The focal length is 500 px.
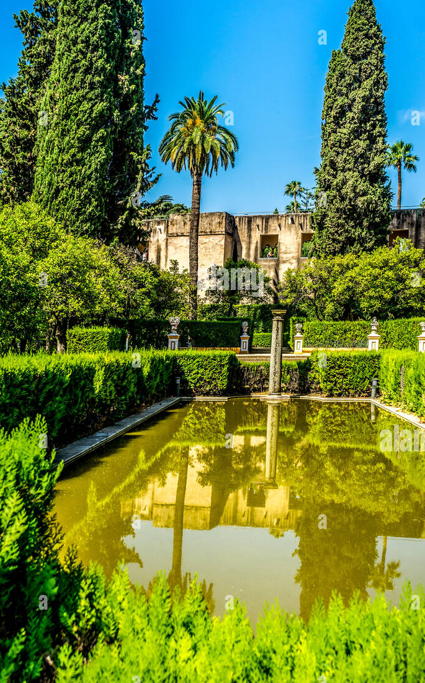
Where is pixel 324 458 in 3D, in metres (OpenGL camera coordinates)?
(1.90, -1.97, -8.54)

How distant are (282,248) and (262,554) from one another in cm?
3206

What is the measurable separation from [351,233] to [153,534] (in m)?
26.1

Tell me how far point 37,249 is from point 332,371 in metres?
10.2

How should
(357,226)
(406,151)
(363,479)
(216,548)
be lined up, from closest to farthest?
(216,548), (363,479), (357,226), (406,151)

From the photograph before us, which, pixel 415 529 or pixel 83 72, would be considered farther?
pixel 83 72

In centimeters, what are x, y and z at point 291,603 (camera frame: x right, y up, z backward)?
(62, -201, -397)

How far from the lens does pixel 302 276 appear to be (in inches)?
1131

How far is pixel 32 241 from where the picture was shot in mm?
14834

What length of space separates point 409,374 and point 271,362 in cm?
467

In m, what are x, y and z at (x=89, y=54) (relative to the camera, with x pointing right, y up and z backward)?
(-5.03, 11.73, -19.92)

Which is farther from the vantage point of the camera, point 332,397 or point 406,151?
point 406,151

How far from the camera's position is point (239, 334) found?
2558cm

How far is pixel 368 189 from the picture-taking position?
28.3 m

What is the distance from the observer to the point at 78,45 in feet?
65.0

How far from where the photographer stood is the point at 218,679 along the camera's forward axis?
70.5 inches

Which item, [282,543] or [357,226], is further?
[357,226]

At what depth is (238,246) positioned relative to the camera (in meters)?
36.8

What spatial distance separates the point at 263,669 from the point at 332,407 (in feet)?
43.8

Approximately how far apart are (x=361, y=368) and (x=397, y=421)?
14.4ft

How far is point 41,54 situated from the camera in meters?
23.2

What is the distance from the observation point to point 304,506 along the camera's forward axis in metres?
6.19

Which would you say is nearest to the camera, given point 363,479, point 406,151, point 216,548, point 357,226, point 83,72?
point 216,548
